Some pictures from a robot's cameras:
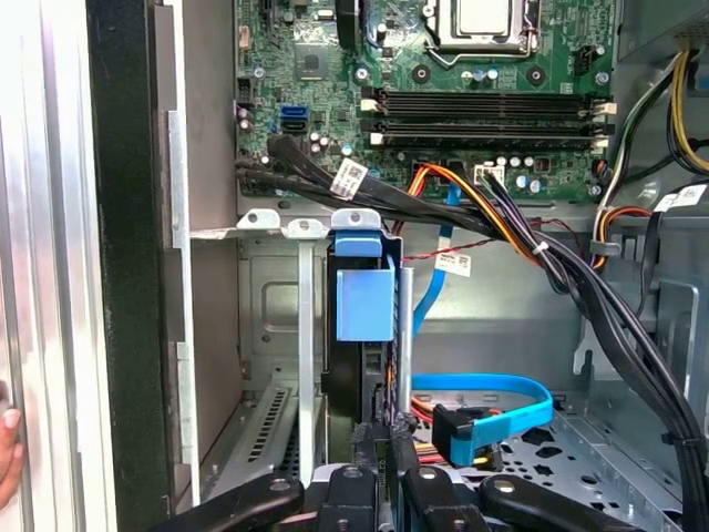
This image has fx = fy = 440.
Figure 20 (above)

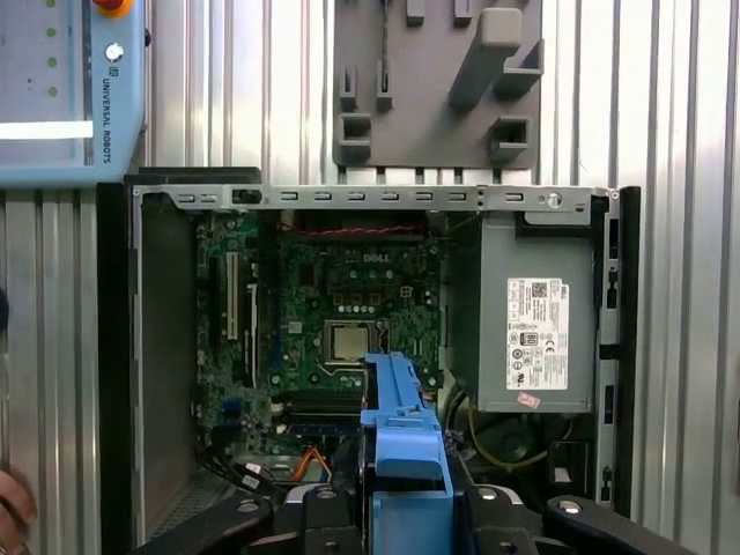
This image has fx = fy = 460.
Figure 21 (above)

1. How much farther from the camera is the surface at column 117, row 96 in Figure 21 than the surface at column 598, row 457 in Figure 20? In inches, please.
7
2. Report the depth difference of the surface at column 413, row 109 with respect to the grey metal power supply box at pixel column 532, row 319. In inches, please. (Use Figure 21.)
6
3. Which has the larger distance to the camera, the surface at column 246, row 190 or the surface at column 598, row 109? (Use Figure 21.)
surface at column 598, row 109
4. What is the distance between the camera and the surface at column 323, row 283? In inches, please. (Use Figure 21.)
18
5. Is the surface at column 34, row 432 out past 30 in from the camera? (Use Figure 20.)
no
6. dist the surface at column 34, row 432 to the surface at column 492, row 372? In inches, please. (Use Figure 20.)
14
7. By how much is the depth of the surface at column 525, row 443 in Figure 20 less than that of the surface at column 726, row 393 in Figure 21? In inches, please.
8
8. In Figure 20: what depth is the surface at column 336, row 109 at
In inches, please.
11
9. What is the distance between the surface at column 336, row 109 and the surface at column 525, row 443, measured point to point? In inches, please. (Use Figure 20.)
10
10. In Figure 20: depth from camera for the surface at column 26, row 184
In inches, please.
12
